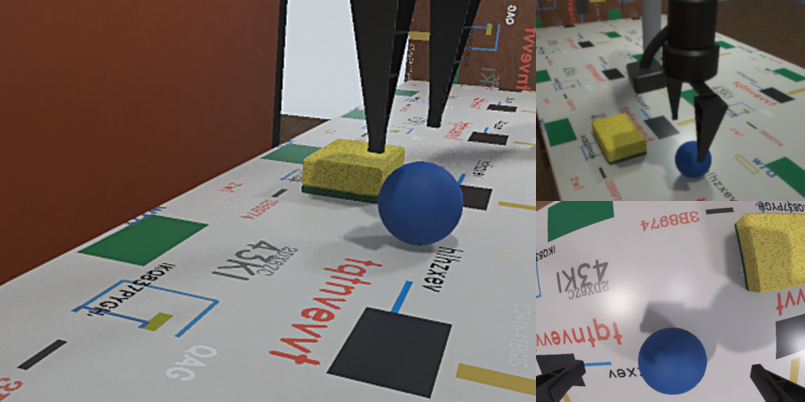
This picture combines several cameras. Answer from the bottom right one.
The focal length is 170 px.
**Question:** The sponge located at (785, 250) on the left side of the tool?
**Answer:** nope

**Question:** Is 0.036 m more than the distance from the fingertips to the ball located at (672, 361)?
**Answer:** yep

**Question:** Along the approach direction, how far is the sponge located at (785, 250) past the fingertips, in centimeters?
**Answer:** 4.4

